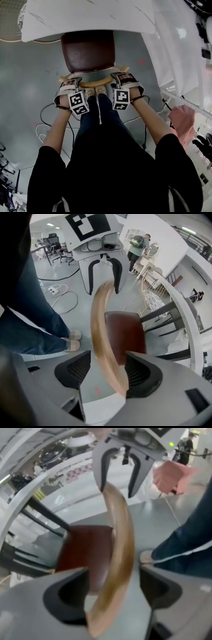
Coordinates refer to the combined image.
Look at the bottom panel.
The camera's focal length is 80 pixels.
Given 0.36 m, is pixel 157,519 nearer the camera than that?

no

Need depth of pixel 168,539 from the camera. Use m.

Depth: 0.380 m.

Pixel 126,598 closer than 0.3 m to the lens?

no

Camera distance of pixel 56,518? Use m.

It's roughly 0.440 m from the lens.

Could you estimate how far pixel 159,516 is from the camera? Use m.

It's 0.806 m away.

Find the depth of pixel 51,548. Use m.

Looks like 1.019 m.

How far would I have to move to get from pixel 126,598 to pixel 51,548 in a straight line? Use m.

roughly 1.132 m

